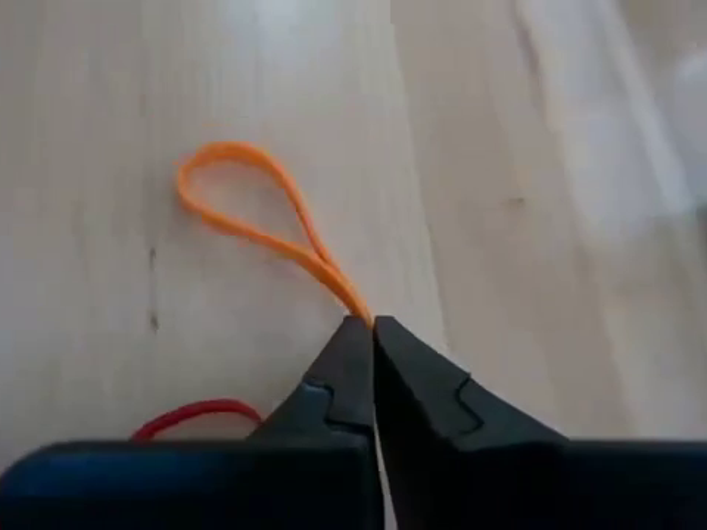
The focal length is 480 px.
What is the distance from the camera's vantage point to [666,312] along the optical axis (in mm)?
150

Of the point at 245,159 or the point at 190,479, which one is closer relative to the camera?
the point at 190,479

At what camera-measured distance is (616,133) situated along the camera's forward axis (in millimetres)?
172

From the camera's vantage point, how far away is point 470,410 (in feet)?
0.217

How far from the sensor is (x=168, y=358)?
0.370 feet

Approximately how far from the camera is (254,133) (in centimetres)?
14.0

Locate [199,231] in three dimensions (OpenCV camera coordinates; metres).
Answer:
(-0.041, -0.009, 0.126)

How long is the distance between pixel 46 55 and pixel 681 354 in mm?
207

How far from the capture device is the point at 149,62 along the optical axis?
0.460 feet

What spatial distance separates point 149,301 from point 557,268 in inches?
4.58

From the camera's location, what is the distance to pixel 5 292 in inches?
4.29

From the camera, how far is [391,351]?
0.086 metres

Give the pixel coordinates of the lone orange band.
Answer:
(354,308)

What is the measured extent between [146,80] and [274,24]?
0.153ft

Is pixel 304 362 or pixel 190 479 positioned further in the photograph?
pixel 304 362

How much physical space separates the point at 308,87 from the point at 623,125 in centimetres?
11.2

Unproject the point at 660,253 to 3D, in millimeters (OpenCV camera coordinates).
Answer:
(97, -3, 158)

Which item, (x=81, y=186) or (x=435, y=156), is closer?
(x=81, y=186)
